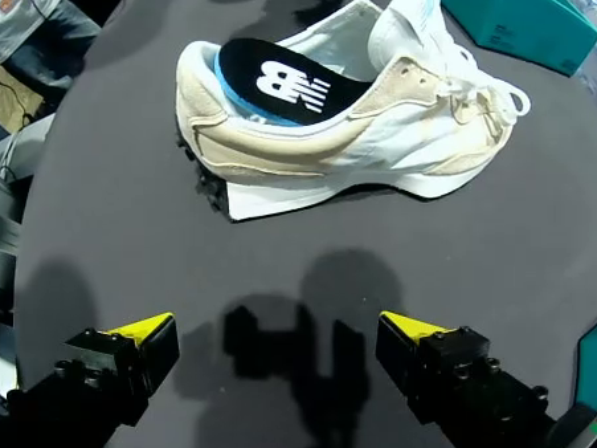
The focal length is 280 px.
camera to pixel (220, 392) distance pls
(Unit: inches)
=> 6.7 inches.
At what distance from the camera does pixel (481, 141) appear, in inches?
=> 6.6 inches.
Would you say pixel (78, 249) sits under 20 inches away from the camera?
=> Yes.
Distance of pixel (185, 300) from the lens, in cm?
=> 19.1 centimeters.
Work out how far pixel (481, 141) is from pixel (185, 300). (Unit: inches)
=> 9.8 inches.
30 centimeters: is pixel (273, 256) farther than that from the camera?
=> No.
